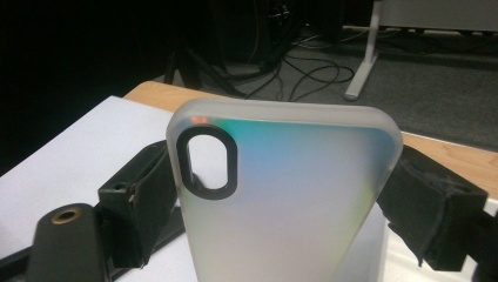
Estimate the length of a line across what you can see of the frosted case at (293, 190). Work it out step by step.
True size ≈ 6.5 cm
Edges: (177, 190), (379, 190)
Apparent size = 379 − 177 = 202 px
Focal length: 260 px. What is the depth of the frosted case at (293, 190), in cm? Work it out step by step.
Depth = focal length × true size ÷ apparent size = 260 × 6.5 ÷ 202 = 8.4 cm
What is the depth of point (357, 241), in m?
0.27
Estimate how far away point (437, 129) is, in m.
1.17
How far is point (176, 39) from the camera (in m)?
1.43
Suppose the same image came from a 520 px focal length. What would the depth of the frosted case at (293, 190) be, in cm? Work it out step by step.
Depth = focal length × true size ÷ apparent size = 520 × 6.5 ÷ 202 = 16.7 cm
